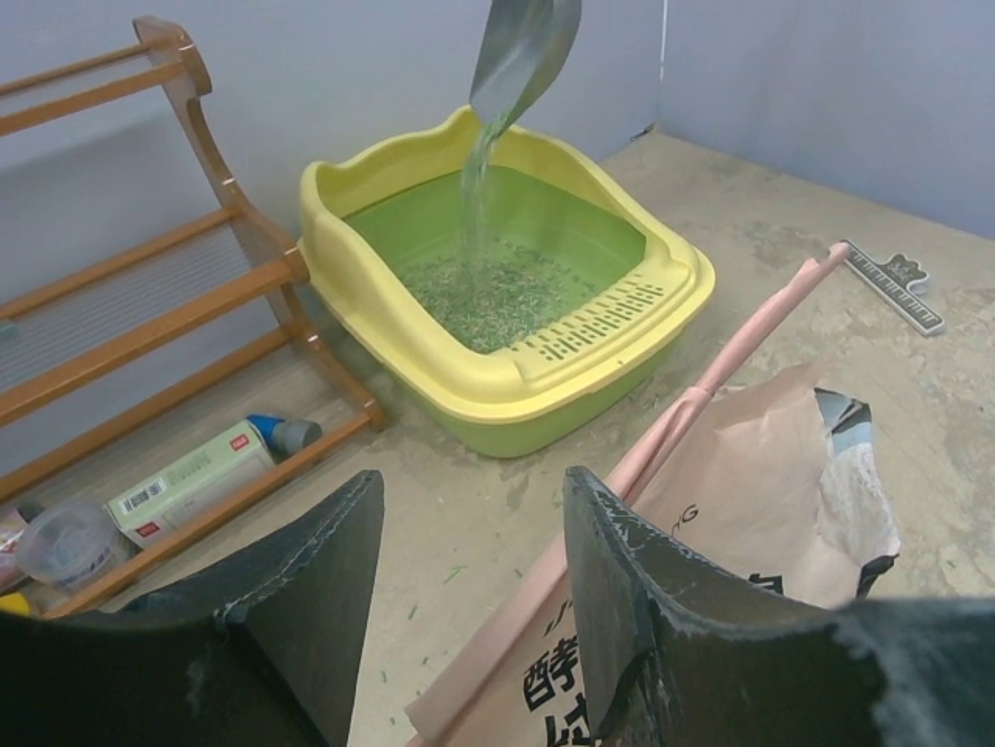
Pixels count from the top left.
| Euclidean the grey metal scoop at [530, 35]–the box at [174, 497] | 434mm |
| required jaw opening for the box | 44mm |
| the box depth | 441mm |
| estimated depth of the grey metal scoop | 452mm |
